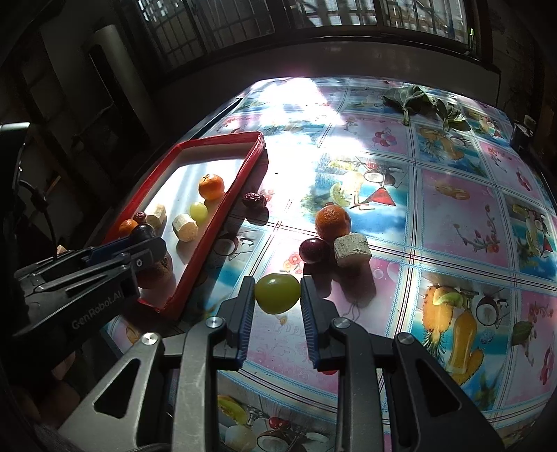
1. In a depth map coloured red for near and blue for far, would the orange at 333,223 be bluer than the green grape at 277,291?
Yes
2. Viewed upside down, would the orange at 333,223 look higher in the photo than the green grape at 277,291?
No
